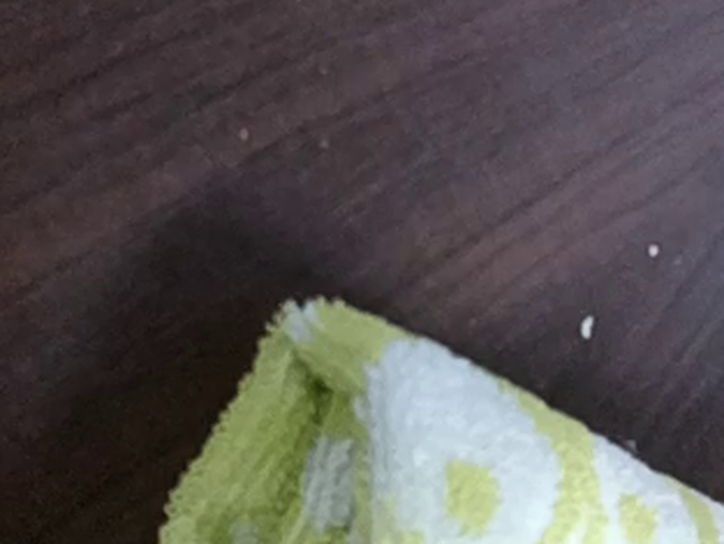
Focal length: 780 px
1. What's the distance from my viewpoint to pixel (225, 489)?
8 cm
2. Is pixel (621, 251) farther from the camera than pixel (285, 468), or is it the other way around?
pixel (621, 251)
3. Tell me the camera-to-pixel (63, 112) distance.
8 cm
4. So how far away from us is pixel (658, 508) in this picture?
9 cm
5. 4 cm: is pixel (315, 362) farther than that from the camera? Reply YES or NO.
YES
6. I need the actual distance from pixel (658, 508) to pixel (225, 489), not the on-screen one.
6 cm
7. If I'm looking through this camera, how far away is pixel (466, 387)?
8 cm
